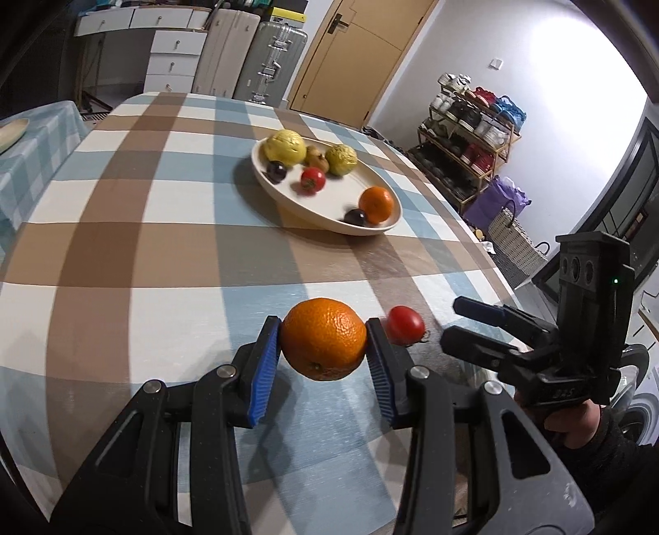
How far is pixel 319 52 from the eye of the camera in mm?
1761

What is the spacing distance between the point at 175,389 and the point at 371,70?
2867 mm

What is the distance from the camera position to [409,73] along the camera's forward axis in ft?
6.799

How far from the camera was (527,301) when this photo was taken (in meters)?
1.630

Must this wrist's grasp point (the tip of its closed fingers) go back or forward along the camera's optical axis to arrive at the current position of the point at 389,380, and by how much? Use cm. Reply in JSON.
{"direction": "back", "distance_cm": 5.2}

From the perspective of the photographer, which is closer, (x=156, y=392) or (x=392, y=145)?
(x=156, y=392)

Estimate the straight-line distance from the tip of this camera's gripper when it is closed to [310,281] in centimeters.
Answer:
8.2

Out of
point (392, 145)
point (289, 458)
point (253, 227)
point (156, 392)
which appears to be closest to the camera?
point (156, 392)

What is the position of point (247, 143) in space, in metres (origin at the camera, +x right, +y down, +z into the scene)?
(-0.110, -0.167, 0.334)

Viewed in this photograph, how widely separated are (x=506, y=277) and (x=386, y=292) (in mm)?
1212

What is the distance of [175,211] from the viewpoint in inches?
7.77

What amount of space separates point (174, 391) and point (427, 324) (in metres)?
0.227

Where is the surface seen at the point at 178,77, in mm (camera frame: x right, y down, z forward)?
(-951, -1191, 1152)

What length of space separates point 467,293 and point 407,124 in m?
2.452

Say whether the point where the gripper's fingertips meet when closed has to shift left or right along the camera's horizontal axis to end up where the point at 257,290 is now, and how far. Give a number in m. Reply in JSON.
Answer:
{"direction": "left", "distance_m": 0.048}

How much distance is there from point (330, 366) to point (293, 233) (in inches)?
6.21

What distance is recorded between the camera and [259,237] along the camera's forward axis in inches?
8.66

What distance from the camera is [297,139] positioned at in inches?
11.27

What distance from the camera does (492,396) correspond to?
0.192ft

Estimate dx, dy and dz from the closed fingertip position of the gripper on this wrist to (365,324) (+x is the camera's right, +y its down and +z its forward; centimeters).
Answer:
(2.1, -0.2, -1.1)

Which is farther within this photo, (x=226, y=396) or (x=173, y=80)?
(x=173, y=80)

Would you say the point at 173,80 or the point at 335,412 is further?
the point at 173,80

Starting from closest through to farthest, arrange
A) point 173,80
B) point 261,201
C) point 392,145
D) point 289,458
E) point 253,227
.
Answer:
point 289,458 < point 253,227 < point 261,201 < point 173,80 < point 392,145

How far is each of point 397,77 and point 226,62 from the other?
188.8cm

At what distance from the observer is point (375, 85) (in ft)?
7.327

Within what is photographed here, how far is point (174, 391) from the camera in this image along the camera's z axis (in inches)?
2.71

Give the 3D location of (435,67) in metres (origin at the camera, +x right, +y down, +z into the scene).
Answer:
(1.108, -1.875, 1.791)
